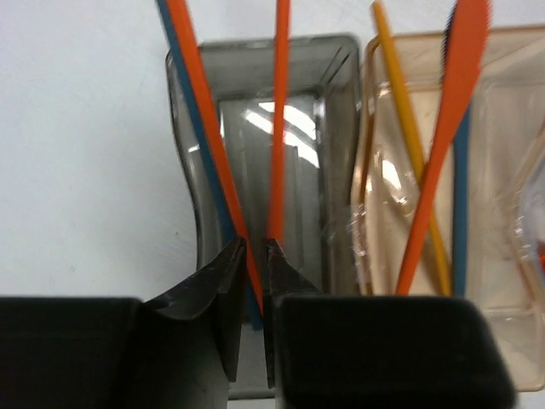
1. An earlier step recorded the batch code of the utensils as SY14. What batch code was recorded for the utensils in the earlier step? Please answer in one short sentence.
The recorded batch code was SY14.
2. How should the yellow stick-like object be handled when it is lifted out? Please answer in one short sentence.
It should be gripped gently along its shaft and lifted clear without disturbing the neighbouring objects.
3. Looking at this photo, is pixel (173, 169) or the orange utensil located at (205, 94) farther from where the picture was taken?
pixel (173, 169)
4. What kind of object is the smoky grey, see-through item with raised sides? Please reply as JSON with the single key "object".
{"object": "bin"}
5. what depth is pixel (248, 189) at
~20 cm
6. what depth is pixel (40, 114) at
~21 cm
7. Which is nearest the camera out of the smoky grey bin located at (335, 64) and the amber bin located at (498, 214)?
the smoky grey bin
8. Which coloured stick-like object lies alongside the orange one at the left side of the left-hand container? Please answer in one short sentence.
A blue stick-like object lies next to it.
